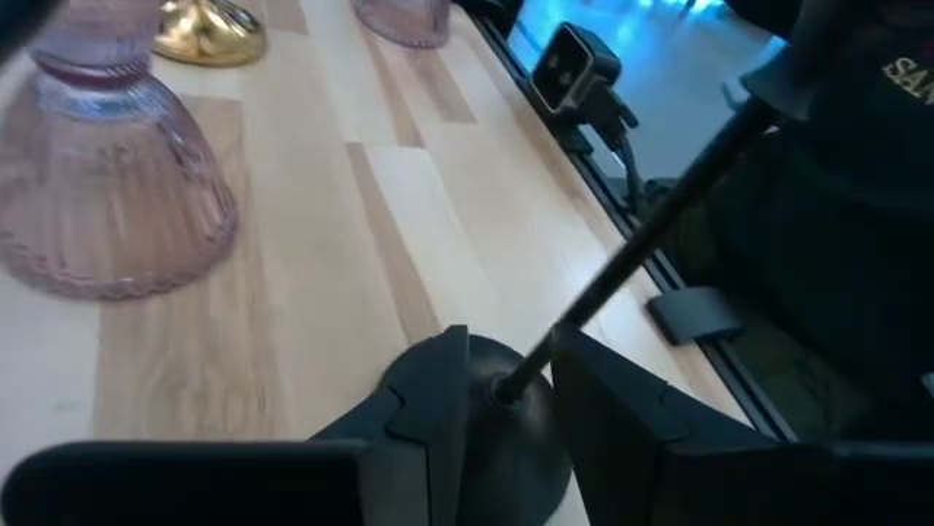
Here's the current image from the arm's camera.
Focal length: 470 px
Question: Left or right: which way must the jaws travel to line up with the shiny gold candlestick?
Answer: Left.

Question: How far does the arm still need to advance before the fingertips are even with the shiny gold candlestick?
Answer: 6.6 inches.

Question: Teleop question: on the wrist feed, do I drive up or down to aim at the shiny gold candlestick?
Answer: Up.

